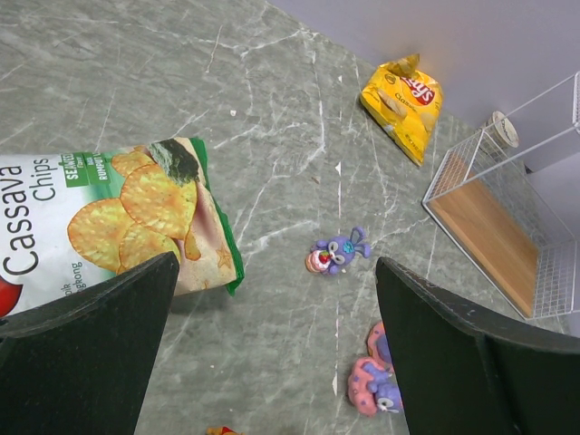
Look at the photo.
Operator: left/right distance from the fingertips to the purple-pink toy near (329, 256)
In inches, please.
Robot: 2.1 inches to the right
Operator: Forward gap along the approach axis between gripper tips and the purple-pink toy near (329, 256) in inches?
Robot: 6.3 inches
